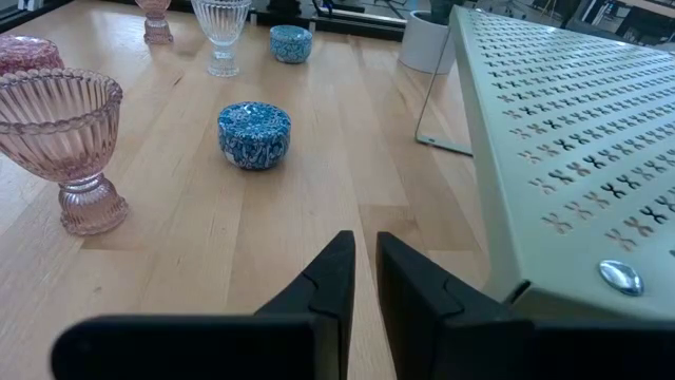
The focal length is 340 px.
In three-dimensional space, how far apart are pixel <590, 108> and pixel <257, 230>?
206 millimetres.
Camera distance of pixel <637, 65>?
235 millimetres.
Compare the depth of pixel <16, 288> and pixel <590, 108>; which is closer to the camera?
Pixel <590, 108>.
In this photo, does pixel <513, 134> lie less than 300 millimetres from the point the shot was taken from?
Yes.
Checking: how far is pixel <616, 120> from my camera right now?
147 millimetres.
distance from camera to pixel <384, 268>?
91 millimetres.
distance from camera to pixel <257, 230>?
246 millimetres.
